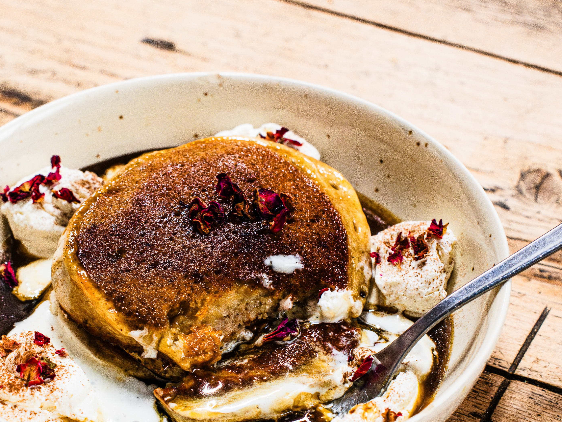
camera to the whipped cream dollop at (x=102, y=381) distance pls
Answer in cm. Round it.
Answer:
30 cm
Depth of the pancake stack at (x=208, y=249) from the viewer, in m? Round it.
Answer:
0.30 m
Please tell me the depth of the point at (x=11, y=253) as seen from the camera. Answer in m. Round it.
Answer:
0.34 m
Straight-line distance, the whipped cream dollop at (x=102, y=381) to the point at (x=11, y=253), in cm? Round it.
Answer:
7 cm
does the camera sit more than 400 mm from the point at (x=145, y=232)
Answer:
no
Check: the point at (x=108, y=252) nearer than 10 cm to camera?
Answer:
no
